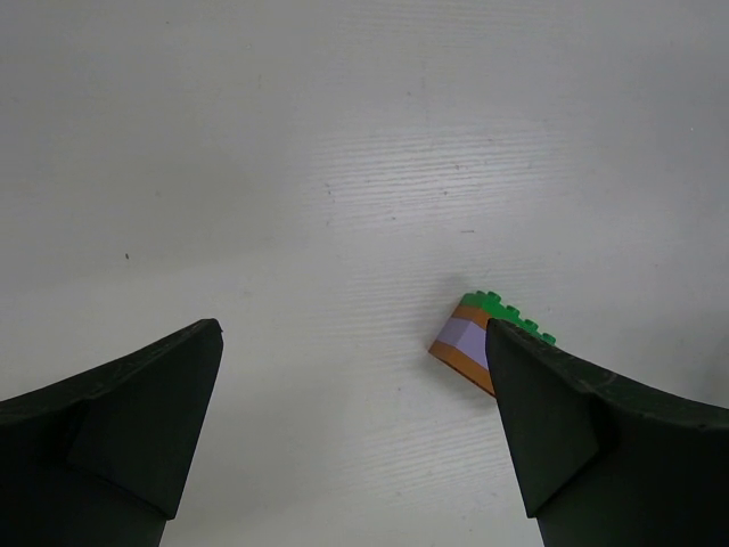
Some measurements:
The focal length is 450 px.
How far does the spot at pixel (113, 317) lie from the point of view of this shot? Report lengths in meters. Approximately 0.254 m
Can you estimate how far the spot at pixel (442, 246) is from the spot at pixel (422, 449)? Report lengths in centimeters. Approximately 13.6 cm
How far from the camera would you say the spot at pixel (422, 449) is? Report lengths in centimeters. Approximately 29.6 cm
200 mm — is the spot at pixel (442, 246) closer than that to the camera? No
